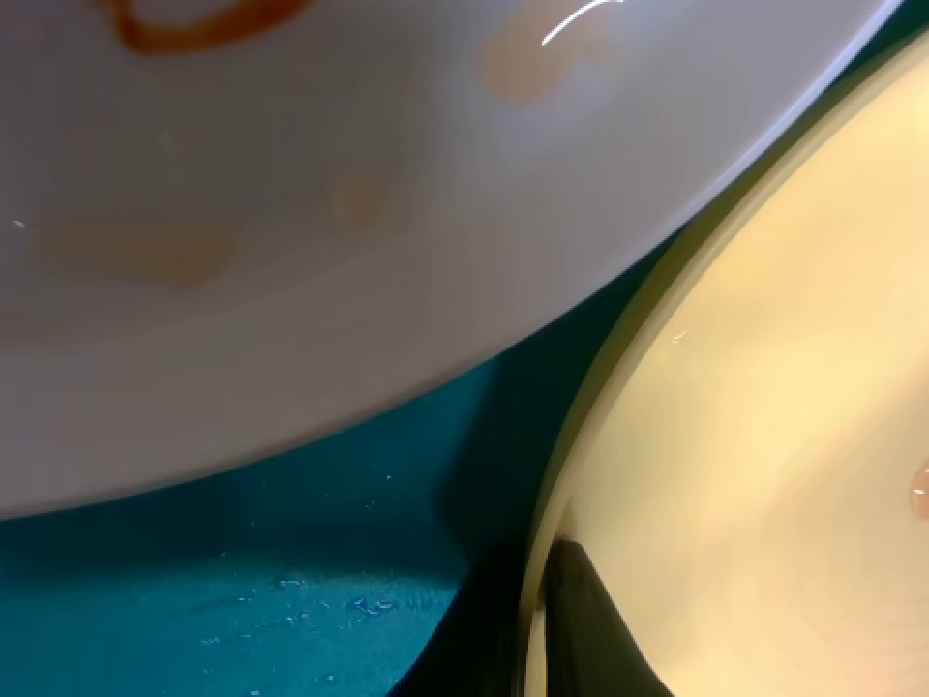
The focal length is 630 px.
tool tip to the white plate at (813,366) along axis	0.009 metres.
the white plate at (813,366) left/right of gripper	Right.
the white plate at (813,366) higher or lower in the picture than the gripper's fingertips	Higher.
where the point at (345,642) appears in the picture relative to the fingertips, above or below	Below.
